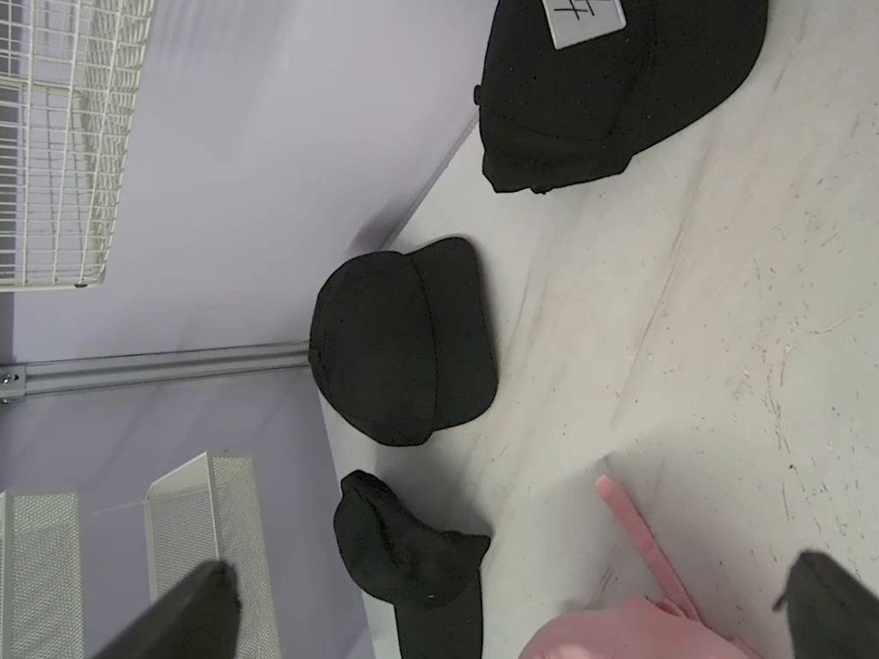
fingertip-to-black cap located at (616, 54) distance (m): 0.359
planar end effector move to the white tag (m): 0.050 right, then 0.057 up
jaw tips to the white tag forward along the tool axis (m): 0.375
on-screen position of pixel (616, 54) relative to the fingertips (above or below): above
